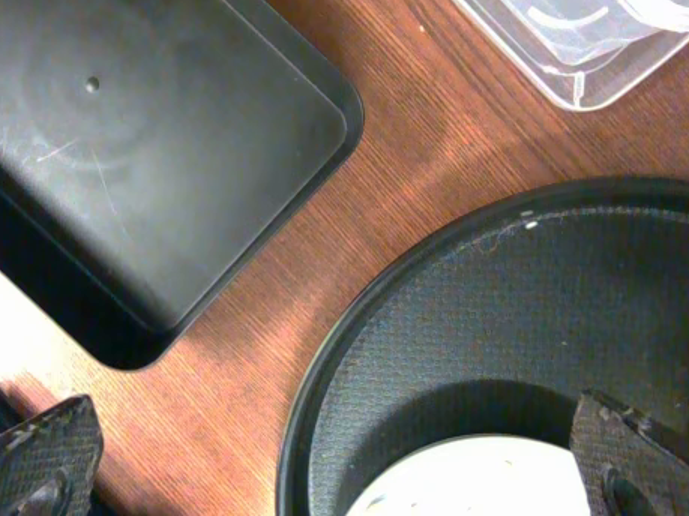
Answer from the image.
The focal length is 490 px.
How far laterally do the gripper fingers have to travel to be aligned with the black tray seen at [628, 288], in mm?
156 to the right

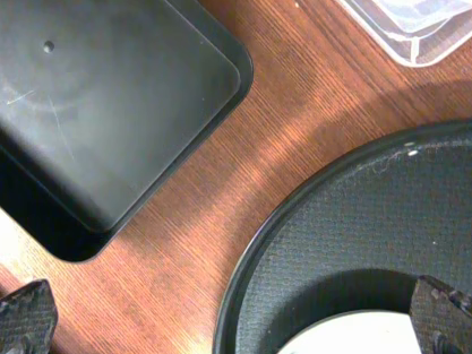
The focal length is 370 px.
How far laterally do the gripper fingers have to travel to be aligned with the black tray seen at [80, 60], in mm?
115 to the left

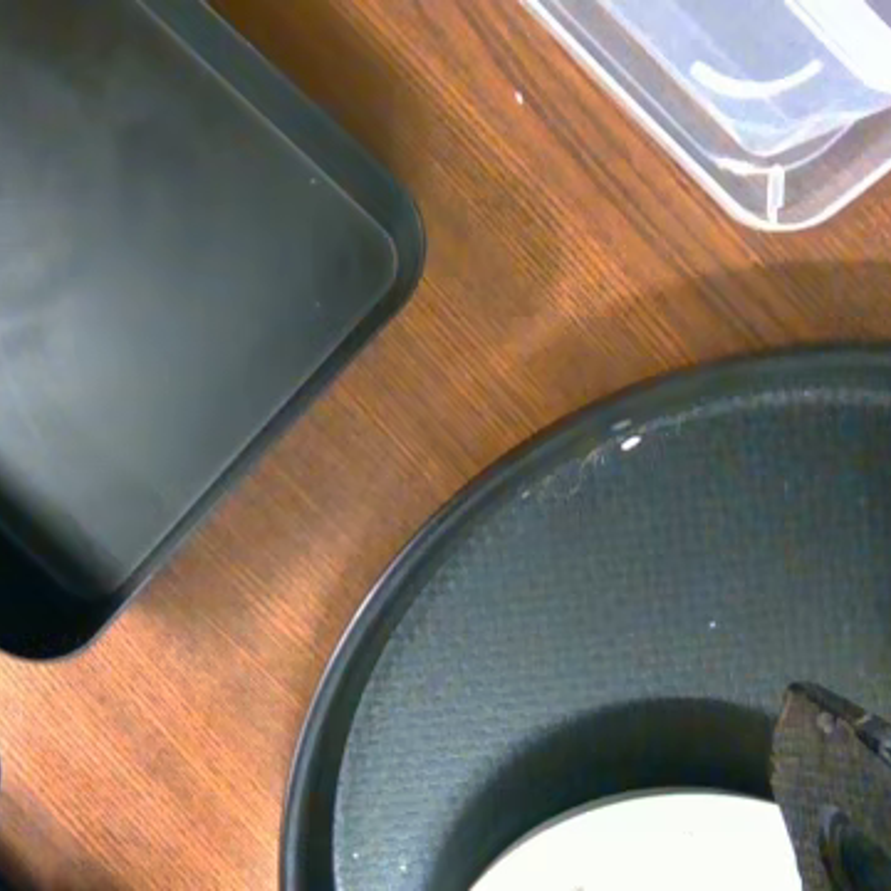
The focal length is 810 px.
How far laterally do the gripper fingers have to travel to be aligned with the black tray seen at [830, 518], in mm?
146 to the right

